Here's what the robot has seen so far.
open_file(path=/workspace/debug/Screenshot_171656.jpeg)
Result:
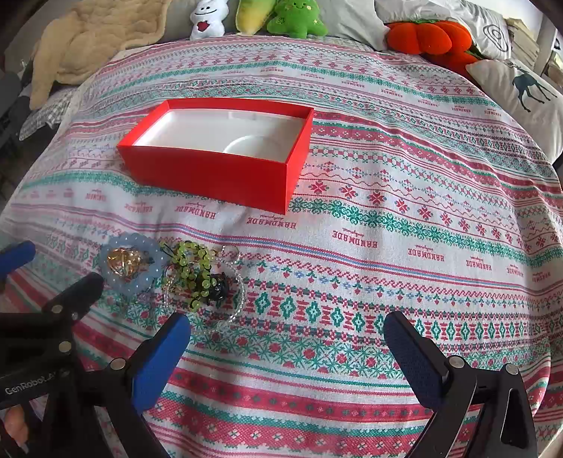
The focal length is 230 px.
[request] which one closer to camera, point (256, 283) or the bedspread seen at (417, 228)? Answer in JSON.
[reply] {"answer": "point (256, 283)"}
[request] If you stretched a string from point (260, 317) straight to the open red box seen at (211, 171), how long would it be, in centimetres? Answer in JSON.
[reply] {"answer_cm": 11.9}
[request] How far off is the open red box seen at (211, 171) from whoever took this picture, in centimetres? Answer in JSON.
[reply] {"answer_cm": 17.7}
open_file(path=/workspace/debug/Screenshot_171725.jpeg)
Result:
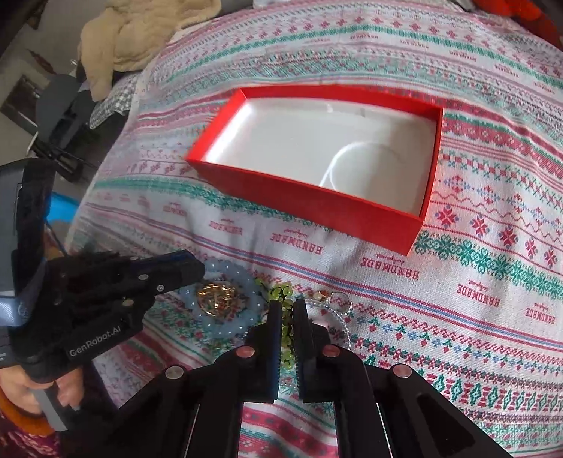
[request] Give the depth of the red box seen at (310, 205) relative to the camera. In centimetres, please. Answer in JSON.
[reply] {"answer_cm": 14.5}
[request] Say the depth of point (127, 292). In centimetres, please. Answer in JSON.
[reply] {"answer_cm": 10.8}
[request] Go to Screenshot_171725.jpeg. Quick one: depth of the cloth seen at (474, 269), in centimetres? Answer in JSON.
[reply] {"answer_cm": 11.6}
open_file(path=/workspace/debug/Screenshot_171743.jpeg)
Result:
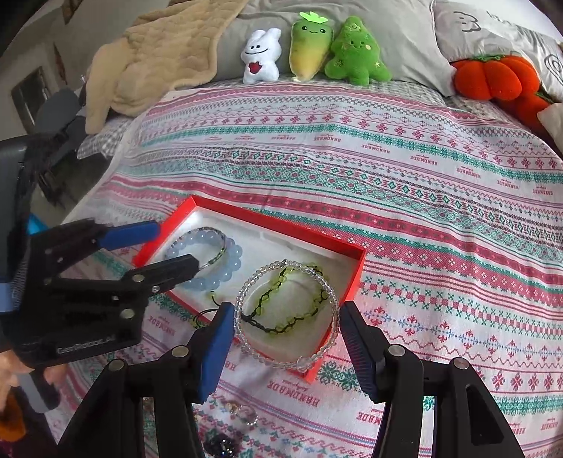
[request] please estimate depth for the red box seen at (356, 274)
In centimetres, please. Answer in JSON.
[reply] {"answer_cm": 13.8}
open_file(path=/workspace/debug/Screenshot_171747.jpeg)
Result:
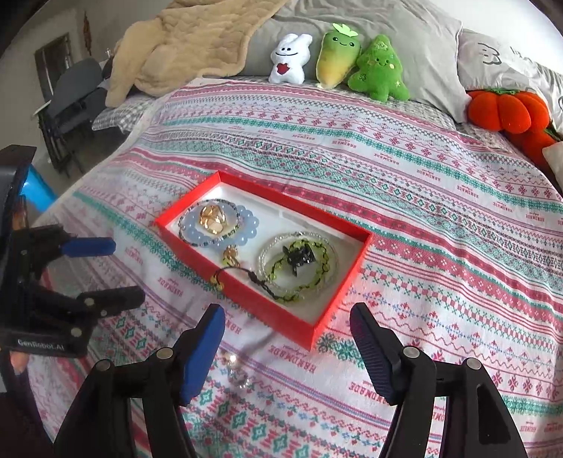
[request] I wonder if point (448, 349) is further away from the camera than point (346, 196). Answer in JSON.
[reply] {"answer": false}
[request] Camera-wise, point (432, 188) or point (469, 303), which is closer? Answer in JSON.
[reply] {"answer": "point (469, 303)"}
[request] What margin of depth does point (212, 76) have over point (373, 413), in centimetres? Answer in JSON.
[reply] {"answer_cm": 47.8}
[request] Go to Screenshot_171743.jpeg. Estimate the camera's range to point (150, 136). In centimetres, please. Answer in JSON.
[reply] {"answer_cm": 50.5}
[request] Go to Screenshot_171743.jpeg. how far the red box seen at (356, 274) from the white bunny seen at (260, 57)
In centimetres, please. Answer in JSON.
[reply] {"answer_cm": 63.6}
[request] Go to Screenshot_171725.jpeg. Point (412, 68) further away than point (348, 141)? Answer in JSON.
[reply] {"answer": true}
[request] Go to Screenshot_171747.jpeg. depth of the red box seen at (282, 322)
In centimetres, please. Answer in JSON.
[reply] {"answer_cm": 15.3}
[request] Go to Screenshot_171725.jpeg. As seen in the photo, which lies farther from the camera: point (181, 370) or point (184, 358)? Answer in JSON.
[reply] {"answer": "point (184, 358)"}
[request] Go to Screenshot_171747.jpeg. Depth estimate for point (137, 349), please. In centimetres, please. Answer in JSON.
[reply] {"answer_cm": 16.8}
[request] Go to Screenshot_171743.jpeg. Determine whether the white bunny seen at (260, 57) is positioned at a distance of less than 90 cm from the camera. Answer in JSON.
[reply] {"answer": true}
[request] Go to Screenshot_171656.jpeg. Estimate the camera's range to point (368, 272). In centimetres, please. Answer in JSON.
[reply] {"answer_cm": 17.5}
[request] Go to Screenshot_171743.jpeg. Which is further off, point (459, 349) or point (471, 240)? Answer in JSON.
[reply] {"answer": "point (471, 240)"}
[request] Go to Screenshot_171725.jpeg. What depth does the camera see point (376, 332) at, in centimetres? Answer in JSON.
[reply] {"answer_cm": 13.0}
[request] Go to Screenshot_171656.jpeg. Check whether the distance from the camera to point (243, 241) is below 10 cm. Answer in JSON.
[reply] {"answer": false}
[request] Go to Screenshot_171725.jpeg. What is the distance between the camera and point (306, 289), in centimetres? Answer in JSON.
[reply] {"answer_cm": 16.0}
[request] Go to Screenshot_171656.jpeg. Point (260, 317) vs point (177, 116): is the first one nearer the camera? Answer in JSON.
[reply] {"answer": true}
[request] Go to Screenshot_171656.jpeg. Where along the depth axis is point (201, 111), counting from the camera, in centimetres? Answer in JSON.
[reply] {"answer_cm": 22.8}
